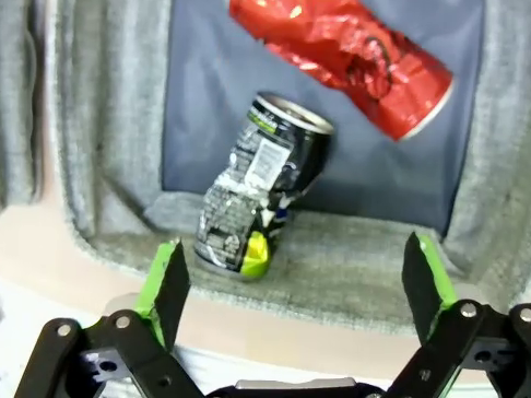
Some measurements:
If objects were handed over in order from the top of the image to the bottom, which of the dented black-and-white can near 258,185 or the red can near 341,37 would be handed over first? the red can
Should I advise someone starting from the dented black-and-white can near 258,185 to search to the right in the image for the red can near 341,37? yes
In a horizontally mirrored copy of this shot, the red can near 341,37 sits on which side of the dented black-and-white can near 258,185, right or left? left
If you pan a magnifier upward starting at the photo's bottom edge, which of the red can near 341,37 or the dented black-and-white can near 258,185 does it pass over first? the dented black-and-white can
